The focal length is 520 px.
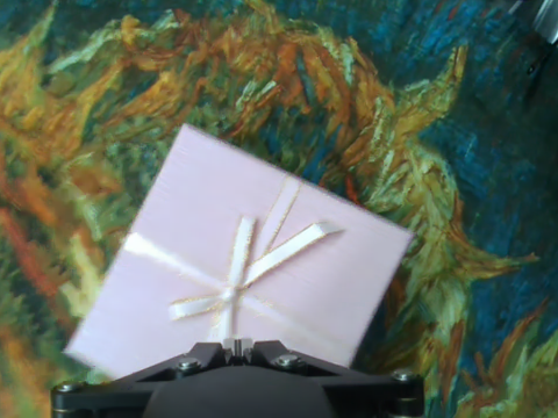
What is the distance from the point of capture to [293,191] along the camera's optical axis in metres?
0.302

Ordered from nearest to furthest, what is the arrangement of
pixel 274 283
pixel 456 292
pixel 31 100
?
pixel 274 283
pixel 31 100
pixel 456 292

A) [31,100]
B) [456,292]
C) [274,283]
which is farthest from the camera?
[456,292]

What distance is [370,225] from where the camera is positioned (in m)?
0.308

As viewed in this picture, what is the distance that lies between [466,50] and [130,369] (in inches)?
13.15

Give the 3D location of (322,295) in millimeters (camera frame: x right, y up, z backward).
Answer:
(25, -50, -306)

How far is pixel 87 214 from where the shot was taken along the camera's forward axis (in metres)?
0.374

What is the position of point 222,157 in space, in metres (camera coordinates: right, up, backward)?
(-0.033, 0.031, -0.307)

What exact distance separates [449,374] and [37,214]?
33.4 cm

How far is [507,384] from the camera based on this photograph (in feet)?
1.409

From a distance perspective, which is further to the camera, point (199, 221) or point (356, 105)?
point (356, 105)

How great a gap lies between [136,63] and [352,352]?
0.815 ft

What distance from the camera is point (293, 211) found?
30.1 cm

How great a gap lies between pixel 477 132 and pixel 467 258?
0.098 metres

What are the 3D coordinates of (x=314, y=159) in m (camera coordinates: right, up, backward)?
(0.027, 0.038, -0.400)

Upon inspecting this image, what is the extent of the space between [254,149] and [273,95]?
4.3cm

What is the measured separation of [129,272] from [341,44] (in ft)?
0.753

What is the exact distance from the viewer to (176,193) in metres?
0.307

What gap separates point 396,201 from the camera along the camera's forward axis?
40.7 cm

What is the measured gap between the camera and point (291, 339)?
310mm

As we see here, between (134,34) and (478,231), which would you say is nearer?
(134,34)

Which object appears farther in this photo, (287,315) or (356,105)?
(356,105)

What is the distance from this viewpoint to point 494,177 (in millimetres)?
421
